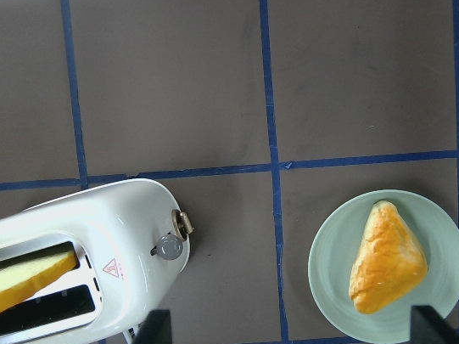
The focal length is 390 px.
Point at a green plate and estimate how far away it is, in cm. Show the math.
Pixel: (335, 247)
Endpoints: (319, 307), (454, 223)
Span in the image = √((454 − 319)² + (307 − 223)²) = 159 px
True span ≈ 20.1 cm
Depth = focal length × true span ÷ span in the image = 390 × 20.1 ÷ 159 = 49.3 cm
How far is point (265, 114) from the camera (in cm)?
49.6
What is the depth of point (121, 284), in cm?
34.8
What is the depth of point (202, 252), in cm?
51.4
